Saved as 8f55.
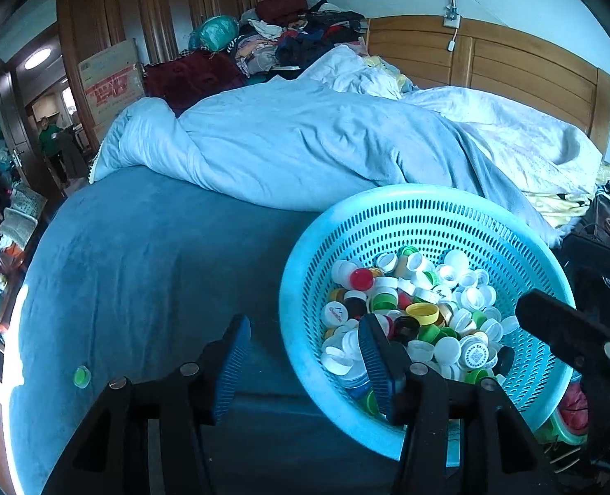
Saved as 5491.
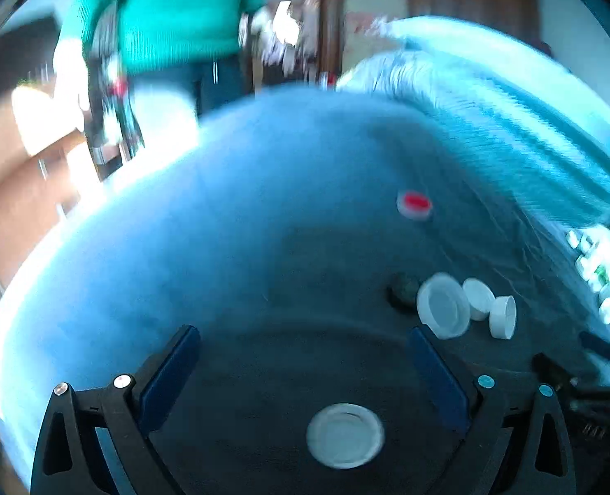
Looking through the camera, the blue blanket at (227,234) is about twenty-one centimetres away.
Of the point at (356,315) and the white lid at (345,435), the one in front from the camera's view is the white lid at (345,435).
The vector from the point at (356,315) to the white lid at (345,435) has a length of seven centimetres.
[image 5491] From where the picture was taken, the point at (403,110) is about seventy-seven centimetres away.
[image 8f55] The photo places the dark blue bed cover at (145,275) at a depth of forty-one centimetres.
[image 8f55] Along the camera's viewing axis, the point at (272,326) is thirty-two centimetres out.
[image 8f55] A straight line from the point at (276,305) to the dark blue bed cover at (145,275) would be twenty-eight centimetres long.
